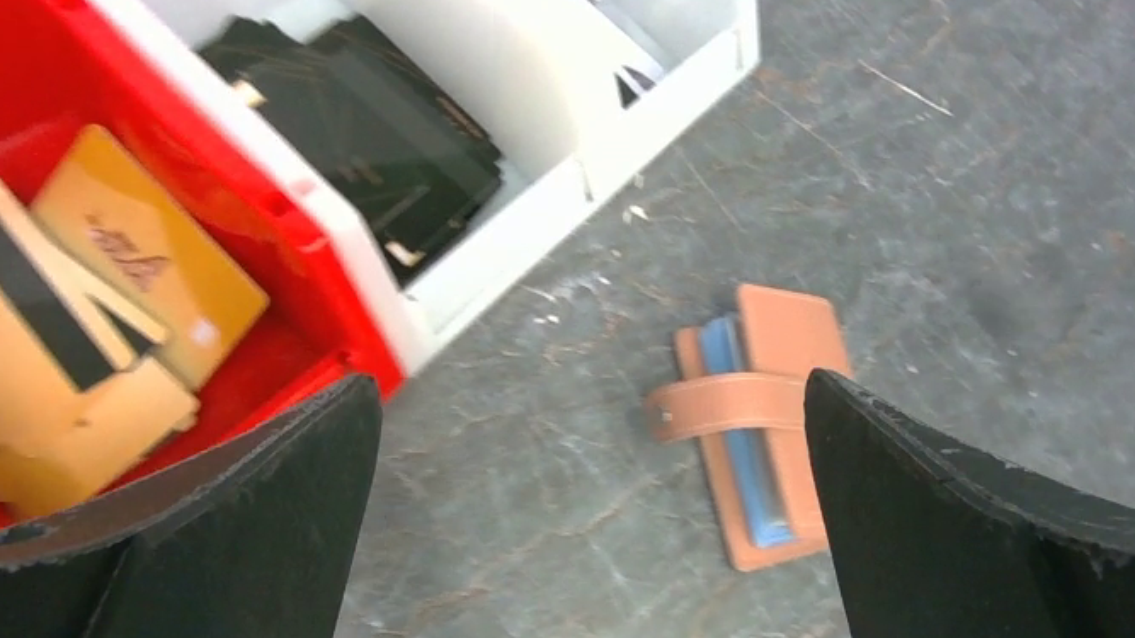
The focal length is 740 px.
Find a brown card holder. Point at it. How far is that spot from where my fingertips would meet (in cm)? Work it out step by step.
Where the fingertips would meet: pixel (591, 391), depth ≈ 14.9 cm
Brown card holder: pixel (701, 407), depth ≈ 28.5 cm
Forward = object depth − fingertip depth = 28.5 − 14.9 = 13.6 cm
Right of the fingertips ≈ 4.1 cm
Down from the fingertips ≈ 2.3 cm
Straight-line distance = √(forward² + right² + down²) = √(13.6² + 4.1² + 2.3²) = 14.4 cm
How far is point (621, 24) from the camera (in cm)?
38.2
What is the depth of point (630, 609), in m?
0.278
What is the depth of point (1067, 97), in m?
0.510
